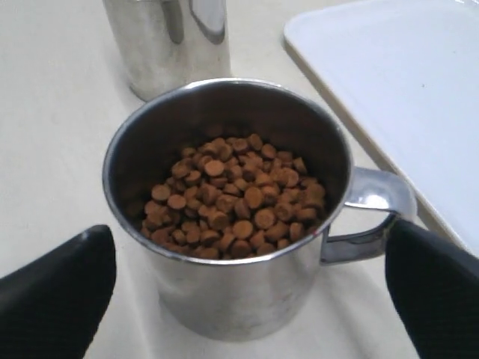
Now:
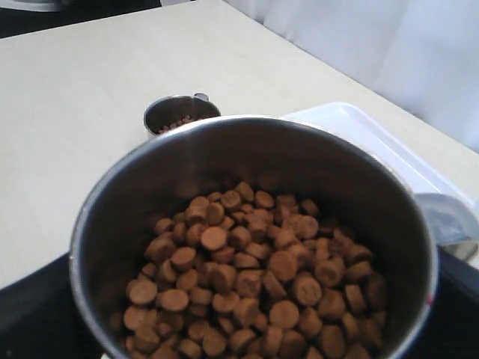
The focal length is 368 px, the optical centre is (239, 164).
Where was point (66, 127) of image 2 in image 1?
[37, 16]
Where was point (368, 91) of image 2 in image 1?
out of view
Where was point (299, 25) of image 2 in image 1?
out of view
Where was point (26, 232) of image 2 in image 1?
out of view
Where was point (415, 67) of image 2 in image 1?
out of view
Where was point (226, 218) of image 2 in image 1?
moved
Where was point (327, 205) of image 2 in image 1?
moved
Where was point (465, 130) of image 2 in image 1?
out of view
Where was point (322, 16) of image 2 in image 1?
out of view
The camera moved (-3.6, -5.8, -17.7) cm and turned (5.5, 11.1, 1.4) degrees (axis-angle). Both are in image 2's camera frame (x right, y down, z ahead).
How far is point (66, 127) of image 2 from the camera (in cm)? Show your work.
In image 1: (37, 16)
Lens distortion: small
With the camera's turn undone = (37, 16) rotated by (-5.5, -11.1, -1.4) degrees = (-62, 45)
Shift in x = -62 - 66 = -128 px
Pixels from centre = -62 - 239 = -301 px
Depth = (focal length × move right - pixels from centre × move ahead) / shift = (368 × (-3.6) - (-301) × (-17.7)) / (-128) = (-1324.8 - 5327.7) / (-128) = -6652.5 / (-128) = 52.0 cm
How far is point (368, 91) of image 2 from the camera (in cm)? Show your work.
In image 1: out of view, so can't triangulate
Estimated depth ≈ 64.7 cm
